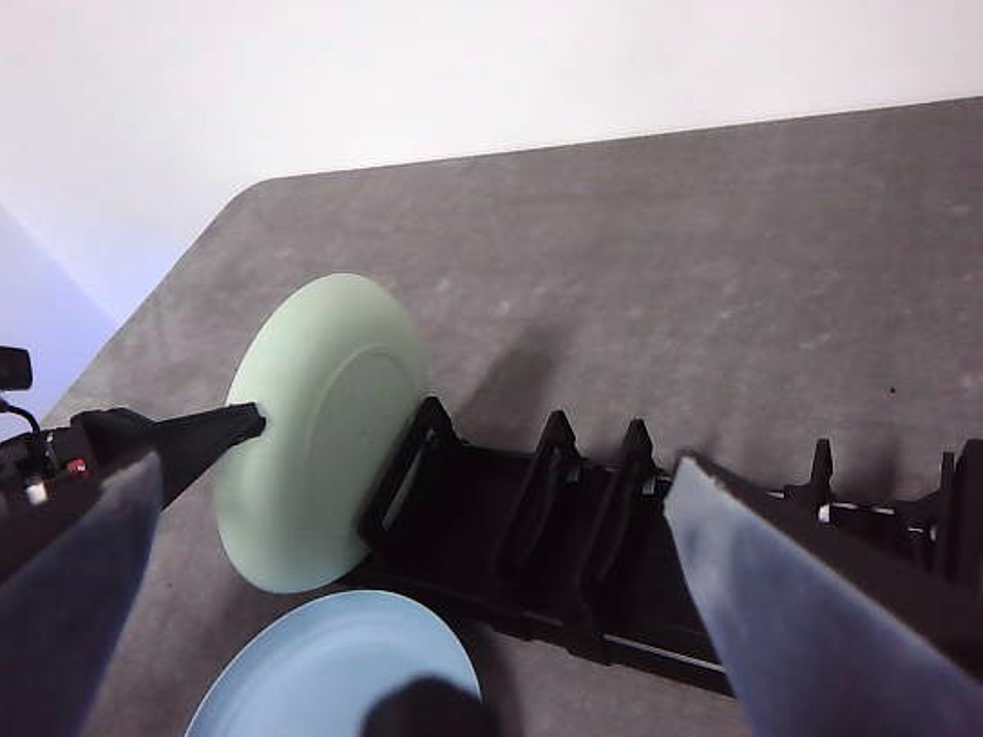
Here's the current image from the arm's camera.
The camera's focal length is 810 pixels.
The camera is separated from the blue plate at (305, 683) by 51.9 cm.
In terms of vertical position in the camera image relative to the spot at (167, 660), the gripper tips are further up.
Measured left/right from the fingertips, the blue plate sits 7.1 cm to the left.
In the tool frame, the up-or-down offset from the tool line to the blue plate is 33.6 cm down.
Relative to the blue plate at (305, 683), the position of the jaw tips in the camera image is higher.
